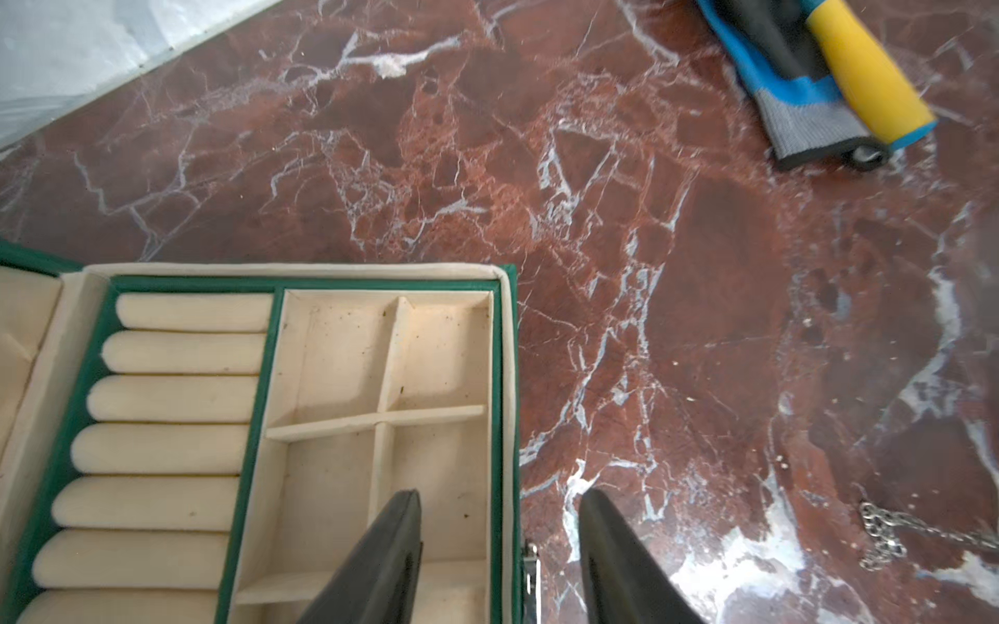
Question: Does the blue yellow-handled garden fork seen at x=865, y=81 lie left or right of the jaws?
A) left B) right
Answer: B) right

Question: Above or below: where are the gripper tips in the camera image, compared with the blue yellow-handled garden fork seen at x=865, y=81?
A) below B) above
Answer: A) below

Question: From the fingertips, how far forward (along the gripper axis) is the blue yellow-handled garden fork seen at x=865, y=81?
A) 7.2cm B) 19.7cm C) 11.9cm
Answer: B) 19.7cm

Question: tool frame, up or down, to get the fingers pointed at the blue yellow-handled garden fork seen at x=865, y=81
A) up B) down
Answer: A) up

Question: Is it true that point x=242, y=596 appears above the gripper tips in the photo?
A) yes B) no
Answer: B) no

